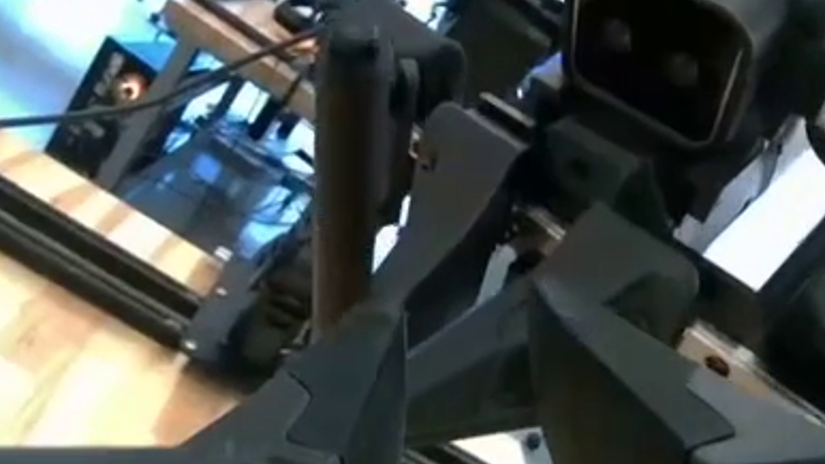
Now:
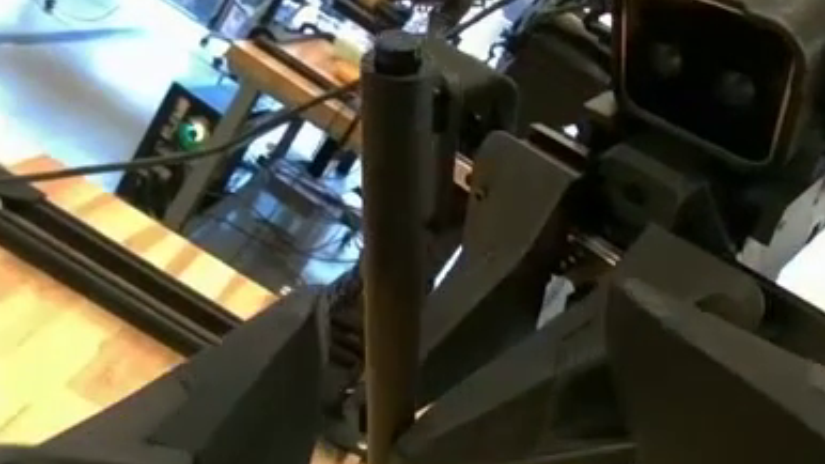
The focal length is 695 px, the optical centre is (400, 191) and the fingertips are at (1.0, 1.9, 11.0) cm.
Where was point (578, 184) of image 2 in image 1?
[523, 157]
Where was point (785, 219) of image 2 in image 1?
[721, 198]
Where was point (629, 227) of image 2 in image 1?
[572, 200]
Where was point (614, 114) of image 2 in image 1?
[562, 87]
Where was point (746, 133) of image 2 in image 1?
[690, 113]
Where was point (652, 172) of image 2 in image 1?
[597, 148]
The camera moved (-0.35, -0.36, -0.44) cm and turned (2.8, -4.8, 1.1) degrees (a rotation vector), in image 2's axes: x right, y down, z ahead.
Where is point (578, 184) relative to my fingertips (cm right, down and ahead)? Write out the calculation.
Match in image 1: (523, 157)
Lens distortion: small
Corrected for the turn = (523, 157) rotated by (-2.8, 4.8, -1.1) degrees = (584, 188)
Shift in x = 584 - 578 = 6 px, too small to triangulate
Depth ≈ 17.8 cm
Right of the camera = (x - centre x) × depth / focal length = (578 - 400) × 17.8 / 695 = 4.6 cm
Down from the camera = (y - centre y) × depth / focal length = (184 - 191) × 17.8 / 695 = -0.2 cm
Offset = (right, down, depth) - fingertips = (4.6, -0.2, 17.8) - (1.0, 1.9, 11.0) = (3.6, -2.1, 6.8) cm
Between the fingers? no
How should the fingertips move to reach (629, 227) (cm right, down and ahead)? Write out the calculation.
Match in image 1: (572, 200)
Lens distortion: small
Corrected for the turn = (572, 200) rotated by (-2.8, 4.8, -1.1) degrees = (636, 231)
Shift in x = 636 - 629 = 7 px, too small to triangulate
Depth ≈ 18.1 cm
Right of the camera = (x - centre x) × depth / focal length = (629 - 400) × 18.1 / 695 = 6.0 cm
Down from the camera = (y - centre y) × depth / focal length = (227 - 191) × 18.1 / 695 = 0.9 cm
Offset = (right, down, depth) - fingertips = (6.0, 0.9, 18.1) - (1.0, 1.9, 11.0) = (5.0, -1.0, 7.1) cm
Between the fingers? no
